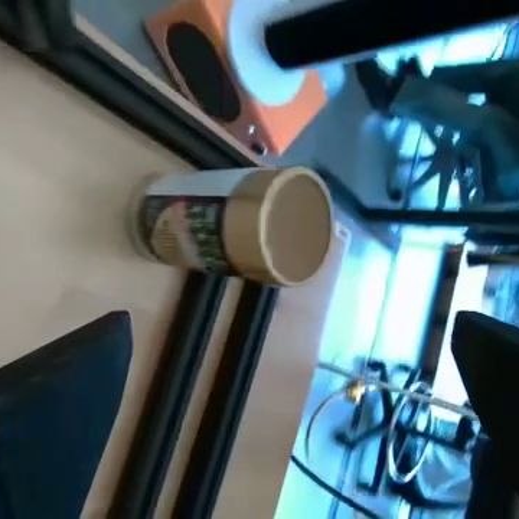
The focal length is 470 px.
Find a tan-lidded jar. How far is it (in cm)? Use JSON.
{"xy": [235, 222], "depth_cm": 22.0}
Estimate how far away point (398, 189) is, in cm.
235.1
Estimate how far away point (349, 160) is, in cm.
201.6
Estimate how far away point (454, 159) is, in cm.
215.3
